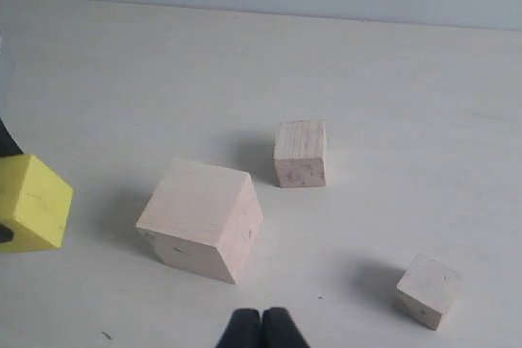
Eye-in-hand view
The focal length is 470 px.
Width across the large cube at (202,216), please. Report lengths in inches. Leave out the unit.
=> 4.3
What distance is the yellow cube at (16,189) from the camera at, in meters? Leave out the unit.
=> 0.394
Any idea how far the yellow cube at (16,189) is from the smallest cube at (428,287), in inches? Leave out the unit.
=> 13.5
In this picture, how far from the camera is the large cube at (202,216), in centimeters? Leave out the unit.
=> 40.9
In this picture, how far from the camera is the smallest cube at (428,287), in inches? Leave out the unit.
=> 14.9
